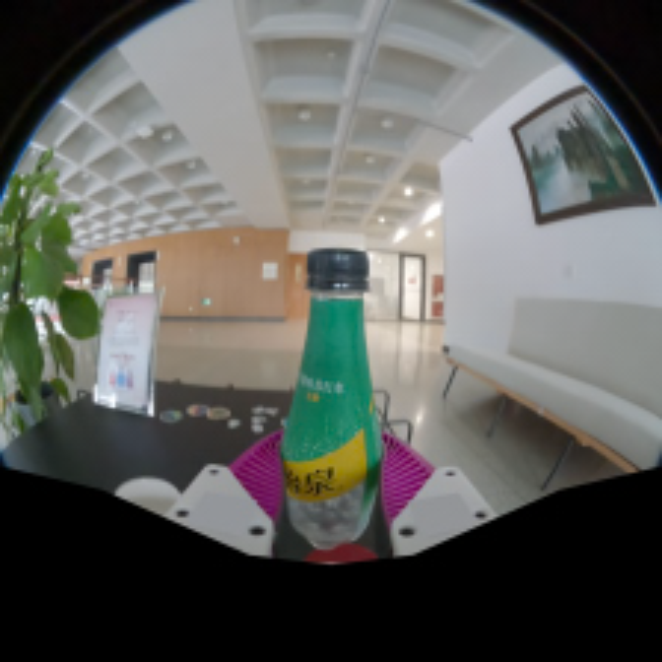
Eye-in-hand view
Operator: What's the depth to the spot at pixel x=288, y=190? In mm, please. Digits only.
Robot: 5040
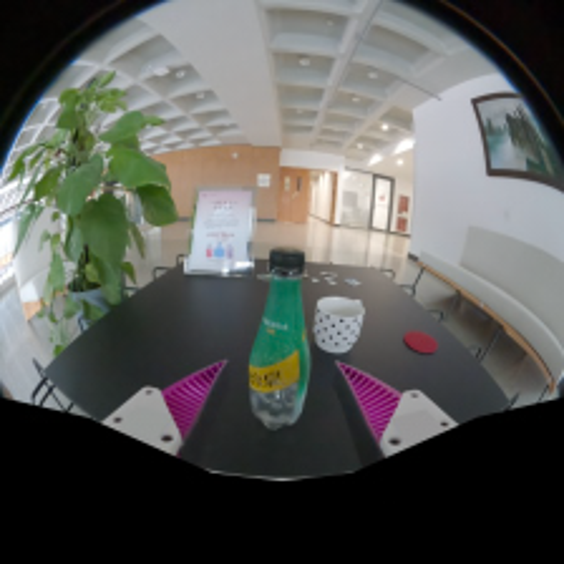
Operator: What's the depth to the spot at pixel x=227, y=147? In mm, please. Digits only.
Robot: 6754
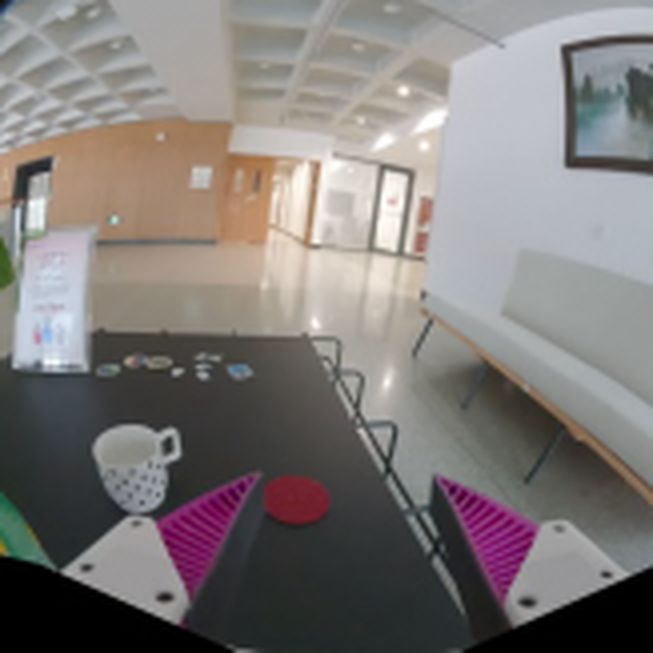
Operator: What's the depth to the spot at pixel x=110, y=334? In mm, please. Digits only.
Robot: 879
